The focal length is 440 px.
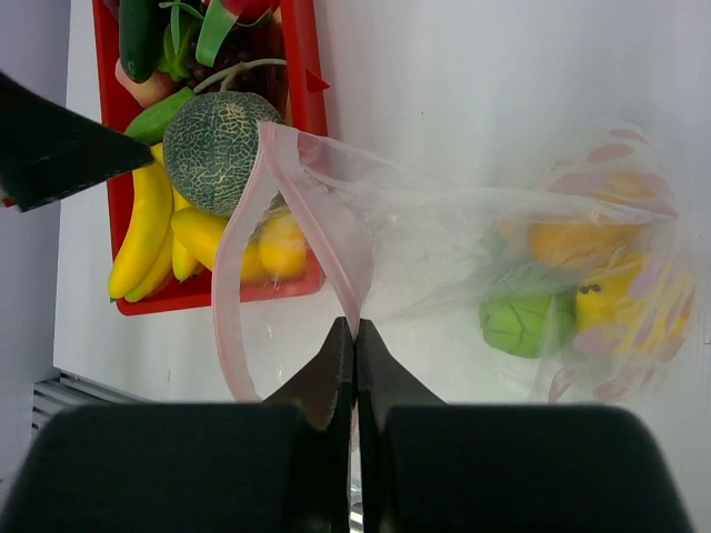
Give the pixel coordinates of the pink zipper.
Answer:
(239, 255)

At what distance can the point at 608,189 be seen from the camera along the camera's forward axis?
1.108 feet

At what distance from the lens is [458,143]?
40.8 centimetres

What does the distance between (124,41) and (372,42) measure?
0.268 m

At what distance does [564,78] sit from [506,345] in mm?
232

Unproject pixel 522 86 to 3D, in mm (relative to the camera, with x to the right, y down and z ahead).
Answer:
(144, -164, 381)

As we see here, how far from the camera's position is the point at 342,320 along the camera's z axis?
14.2 cm

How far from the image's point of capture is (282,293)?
16.24 inches

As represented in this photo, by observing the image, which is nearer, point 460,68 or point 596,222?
point 596,222

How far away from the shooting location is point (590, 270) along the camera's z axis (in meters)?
0.325

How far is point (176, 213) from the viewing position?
439 mm

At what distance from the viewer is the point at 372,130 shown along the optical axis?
44.7 cm

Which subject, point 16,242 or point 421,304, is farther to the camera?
point 16,242

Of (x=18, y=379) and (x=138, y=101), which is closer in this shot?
(x=138, y=101)

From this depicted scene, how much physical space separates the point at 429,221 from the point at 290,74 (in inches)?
7.36

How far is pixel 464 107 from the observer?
40.4 cm

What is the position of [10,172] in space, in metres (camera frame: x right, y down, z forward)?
(-0.187, -0.053, 0.230)

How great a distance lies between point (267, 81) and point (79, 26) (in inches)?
17.24
